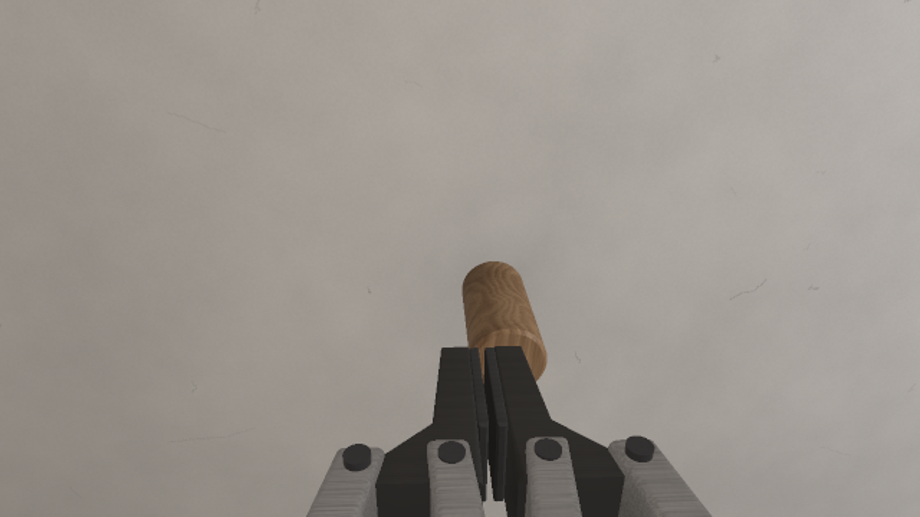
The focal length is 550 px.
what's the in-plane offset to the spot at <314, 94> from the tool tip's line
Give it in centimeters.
5 cm left, then 5 cm up
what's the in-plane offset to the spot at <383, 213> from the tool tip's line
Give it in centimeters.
3 cm left, then 2 cm up
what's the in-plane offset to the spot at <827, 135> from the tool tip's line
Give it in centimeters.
12 cm right, then 4 cm up
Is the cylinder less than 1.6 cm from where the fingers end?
no
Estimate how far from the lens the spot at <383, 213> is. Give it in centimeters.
18 cm
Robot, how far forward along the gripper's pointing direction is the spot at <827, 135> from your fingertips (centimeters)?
7 cm
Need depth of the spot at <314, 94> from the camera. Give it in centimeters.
17 cm
